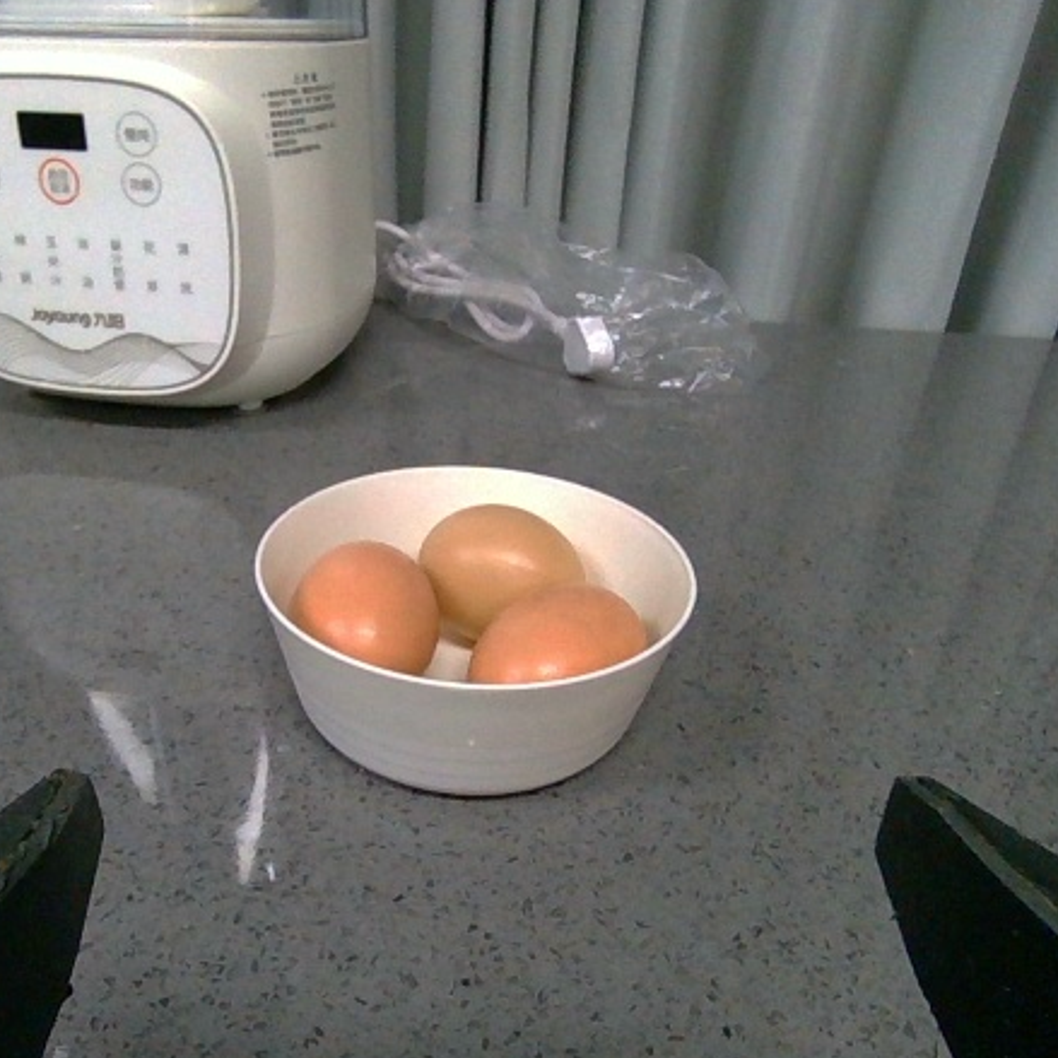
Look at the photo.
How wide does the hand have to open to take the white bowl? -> 4.1 inches
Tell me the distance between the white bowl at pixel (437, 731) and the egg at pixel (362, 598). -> 1.9 inches
